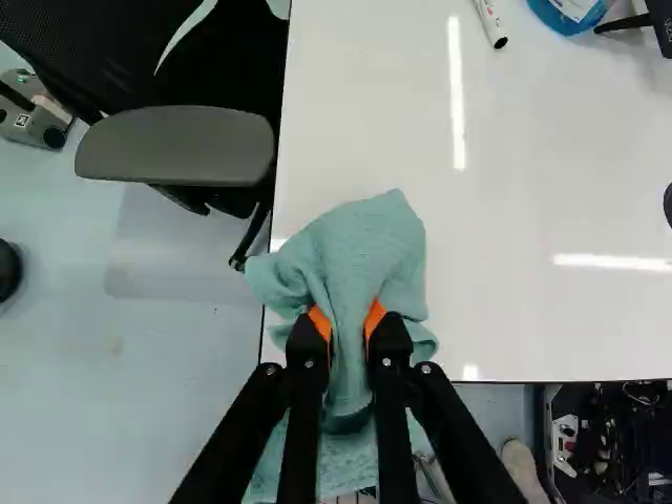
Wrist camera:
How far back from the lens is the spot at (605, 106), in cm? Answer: 30.9
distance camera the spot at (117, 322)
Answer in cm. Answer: 97.7
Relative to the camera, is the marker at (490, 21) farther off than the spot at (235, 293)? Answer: No
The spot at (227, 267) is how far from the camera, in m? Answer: 1.029
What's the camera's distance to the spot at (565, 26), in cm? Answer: 31.9
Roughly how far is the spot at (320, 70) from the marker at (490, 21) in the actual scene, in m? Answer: 0.233
